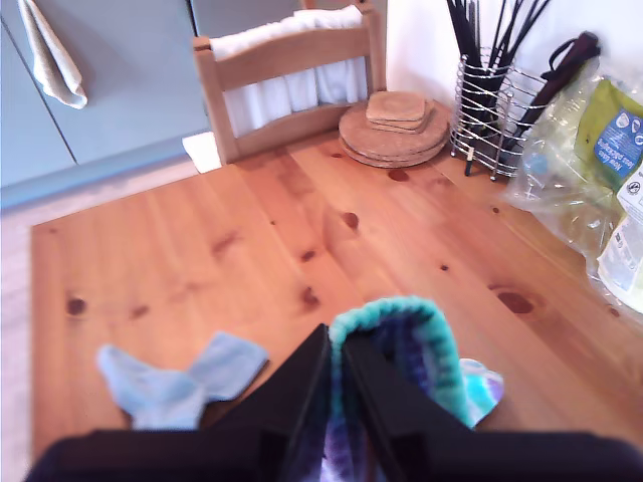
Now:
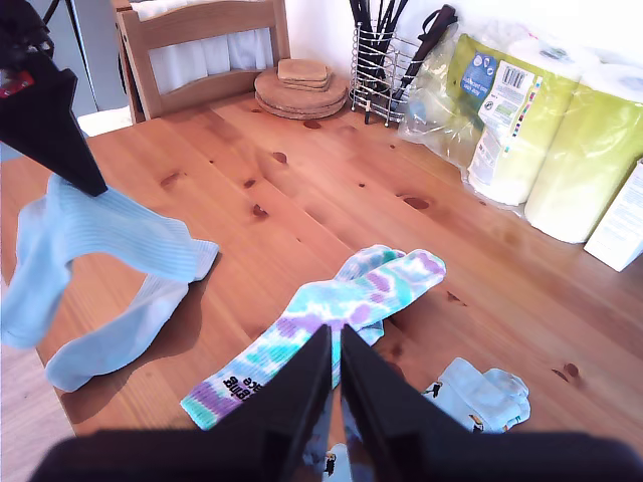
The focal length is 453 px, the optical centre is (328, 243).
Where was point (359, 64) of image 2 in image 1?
[462, 104]
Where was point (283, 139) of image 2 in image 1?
[360, 194]
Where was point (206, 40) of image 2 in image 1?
[289, 76]
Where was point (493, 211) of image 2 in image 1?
[629, 327]
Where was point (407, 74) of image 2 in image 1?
[523, 121]
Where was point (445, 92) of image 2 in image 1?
[573, 151]
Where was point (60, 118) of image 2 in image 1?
moved
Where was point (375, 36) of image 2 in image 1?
[485, 72]
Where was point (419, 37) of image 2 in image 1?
[543, 75]
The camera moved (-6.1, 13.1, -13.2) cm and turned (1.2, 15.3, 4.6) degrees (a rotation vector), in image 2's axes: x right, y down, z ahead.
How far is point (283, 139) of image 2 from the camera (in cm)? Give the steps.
Same point in image 1: (360, 194)
Lens distortion: small
With the camera's turn undone = (360, 194) rotated by (-1.2, -15.3, -4.6) degrees = (234, 205)
Disparity in y = 205 - 139 = 66 px
Pixels from centre = 205 - 243 = -38 px
Depth = (focal length * move down - pixels from centre * move ahead) / disparity = (453 * 13.1 - (-38) * (-13.2)) / 66 = (5934.3 - 501.6) / 66 = 5432.7 / 66 = 82.3 cm
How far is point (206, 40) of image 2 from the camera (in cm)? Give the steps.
Same point in image 1: (289, 76)
Lens distortion: small
With the camera's turn undone = (289, 76) rotated by (-1.2, -15.3, -4.6) degrees = (148, 85)
Disparity in x = 148 - 206 = -58 px
Pixels from centre = 148 - 328 = -180 px
Depth = (focal length * move right - pixels from centre * move ahead) / disparity = (453 * (-6.1) - (-180) * (-13.2)) / (-58) = (-2763.3 - 2376) / (-58) = -5139.3 / (-58) = 88.6 cm
